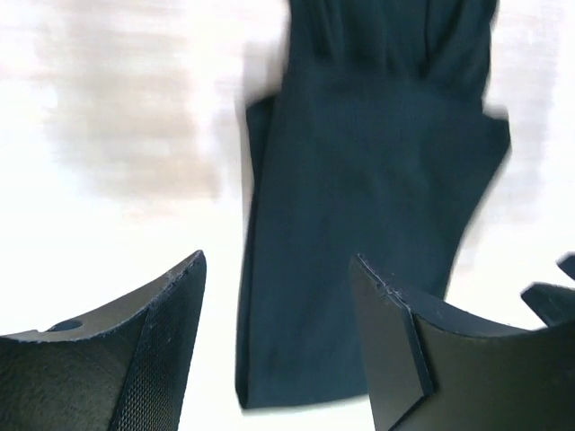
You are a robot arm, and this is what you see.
Who's farther from the camera here, the spot at (466, 209) or the spot at (68, 184)?
spot at (466, 209)

Depth of the spot at (323, 277) from the viewer, in inches? Round it. Number only.
10

Is the distance from the camera to the spot at (509, 130) greater than the distance to the spot at (289, 287)?
Yes.

How far does the spot at (509, 130) sit from the spot at (466, 209), in inches? Round it. Number only.
3

